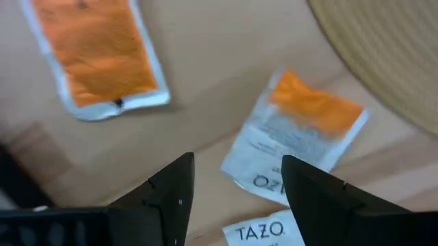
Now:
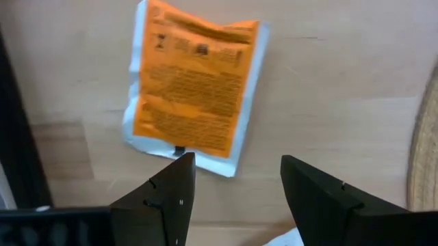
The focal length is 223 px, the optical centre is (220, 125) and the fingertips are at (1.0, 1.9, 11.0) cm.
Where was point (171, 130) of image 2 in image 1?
[103, 88]
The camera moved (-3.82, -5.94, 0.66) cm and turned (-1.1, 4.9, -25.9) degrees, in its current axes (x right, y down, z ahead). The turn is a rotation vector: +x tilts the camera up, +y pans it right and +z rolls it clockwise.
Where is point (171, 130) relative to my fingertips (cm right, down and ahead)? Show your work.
Same point in image 1: (103, 88)
Lens distortion: small
Without the rotation = (103, 88) rotated by (1.1, -4.9, 25.9) degrees = (108, 28)
Parallax in y = 28 − 130 = -102 px
Pixels from centre = 28 − 125 = -97 px
Depth = (focal length × move down − pixels from centre × move ahead) ÷ parallax = (223 × (-5.94) − (-97) × 0.66) ÷ (-102) = (-1324.62 − (-64.02)) ÷ (-102) = -1260.6 ÷ (-102) = 12.4 cm
Right of the camera = (x − centre x) × depth ÷ focal length = (171 − 220) × 12.4 ÷ 223 = -2.7 cm
Down from the camera = (y − centre y) × depth ÷ focal length = (130 − 125) × 12.4 ÷ 223 = 0.3 cm
From the fingertips = (right, down, depth) − fingertips = (-2.7, 0.3, 12.4) − (1.0, 1.9, 11.0) = (-3.7, -1.6, 1.4) cm
Between the fingers? no
